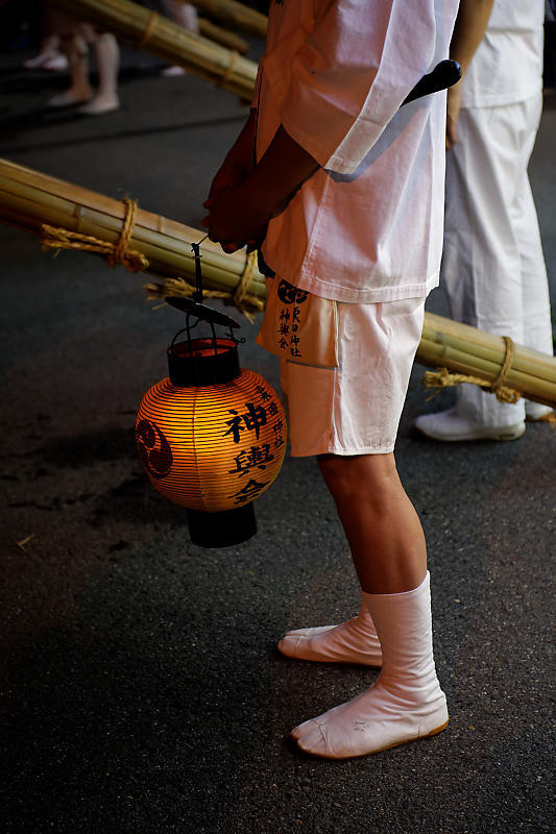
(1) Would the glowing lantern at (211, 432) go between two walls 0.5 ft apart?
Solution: Nope
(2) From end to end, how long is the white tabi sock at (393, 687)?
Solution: 1.1 ft
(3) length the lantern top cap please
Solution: 0.4 ft
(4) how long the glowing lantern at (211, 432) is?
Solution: 1.4 ft
